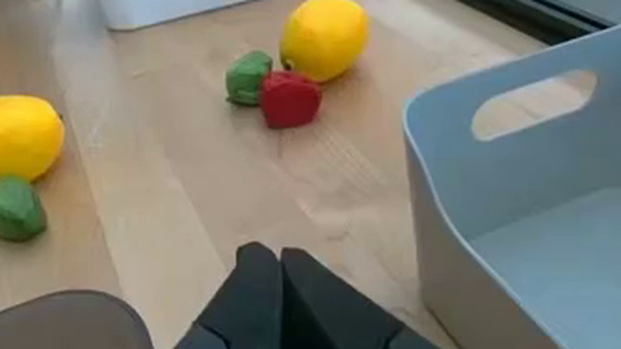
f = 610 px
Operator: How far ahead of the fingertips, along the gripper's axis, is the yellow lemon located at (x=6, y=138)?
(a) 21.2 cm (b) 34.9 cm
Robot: (a)
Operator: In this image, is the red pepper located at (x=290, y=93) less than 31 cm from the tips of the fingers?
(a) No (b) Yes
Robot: (b)
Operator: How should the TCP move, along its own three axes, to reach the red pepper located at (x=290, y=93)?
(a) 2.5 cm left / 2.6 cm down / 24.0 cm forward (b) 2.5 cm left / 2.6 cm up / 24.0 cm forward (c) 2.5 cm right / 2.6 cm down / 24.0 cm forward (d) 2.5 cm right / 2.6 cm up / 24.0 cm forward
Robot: (c)
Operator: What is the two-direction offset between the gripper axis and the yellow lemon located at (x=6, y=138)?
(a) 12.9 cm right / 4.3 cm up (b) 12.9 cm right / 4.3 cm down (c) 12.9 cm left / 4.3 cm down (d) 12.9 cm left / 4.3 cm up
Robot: (c)
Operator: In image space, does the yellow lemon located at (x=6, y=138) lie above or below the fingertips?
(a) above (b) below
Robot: (a)
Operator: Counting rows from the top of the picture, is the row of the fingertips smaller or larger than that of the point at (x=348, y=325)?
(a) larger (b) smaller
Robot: (b)
